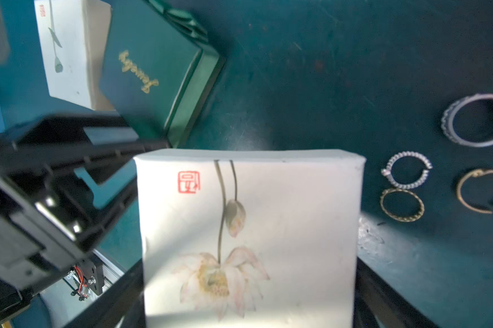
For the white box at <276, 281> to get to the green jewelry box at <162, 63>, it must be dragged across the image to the left.
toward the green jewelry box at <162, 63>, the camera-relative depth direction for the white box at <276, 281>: farther
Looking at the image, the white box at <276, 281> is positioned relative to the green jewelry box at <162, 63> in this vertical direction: down.
